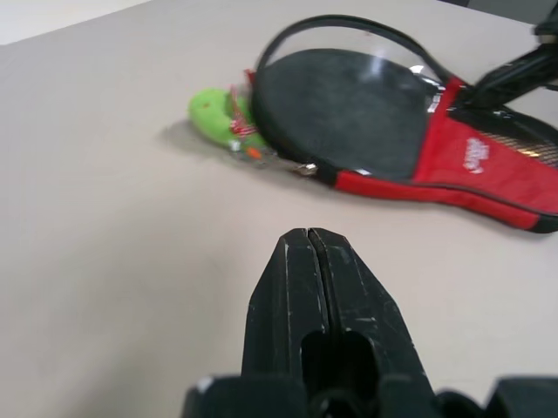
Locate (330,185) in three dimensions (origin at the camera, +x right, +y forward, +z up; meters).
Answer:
(0.036, 0.238, 0.017)

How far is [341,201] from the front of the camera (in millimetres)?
237

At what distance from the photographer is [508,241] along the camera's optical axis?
231mm

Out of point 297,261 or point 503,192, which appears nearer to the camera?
point 297,261

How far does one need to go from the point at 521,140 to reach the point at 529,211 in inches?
3.72

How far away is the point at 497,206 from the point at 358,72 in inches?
6.06

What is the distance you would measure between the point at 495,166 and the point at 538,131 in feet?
0.270

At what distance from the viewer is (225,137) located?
249 mm

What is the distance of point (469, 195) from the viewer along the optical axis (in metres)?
0.237

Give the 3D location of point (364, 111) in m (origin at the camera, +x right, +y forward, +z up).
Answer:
(0.066, 0.268, 0.076)

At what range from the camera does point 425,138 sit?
0.865ft

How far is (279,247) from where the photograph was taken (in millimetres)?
81

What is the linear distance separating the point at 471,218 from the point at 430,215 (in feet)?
0.102

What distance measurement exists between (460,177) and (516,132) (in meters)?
0.100

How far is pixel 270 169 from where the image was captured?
251mm

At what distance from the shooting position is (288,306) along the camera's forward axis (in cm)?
6.2

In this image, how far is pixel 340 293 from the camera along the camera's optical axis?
0.215 feet

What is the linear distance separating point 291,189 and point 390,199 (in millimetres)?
70

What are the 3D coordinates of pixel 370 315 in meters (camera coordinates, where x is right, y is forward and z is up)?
(0.017, 0.062, -0.019)

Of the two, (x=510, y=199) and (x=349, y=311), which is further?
(x=510, y=199)

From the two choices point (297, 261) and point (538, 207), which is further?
point (538, 207)
